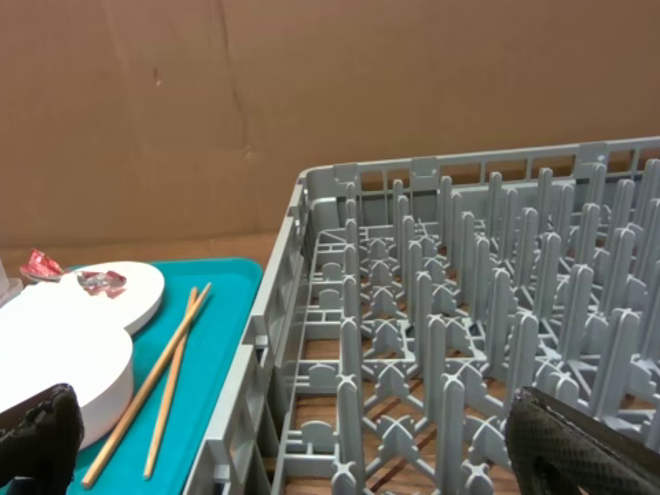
range to the surface at x=563, y=370	33.7 centimetres
distance the surface at x=304, y=81 to the chopsticks located at x=160, y=365	37.2 centimetres
depth of the chopsticks located at x=160, y=365	37.7 centimetres
distance from camera to the surface at x=409, y=402	32.1 centimetres
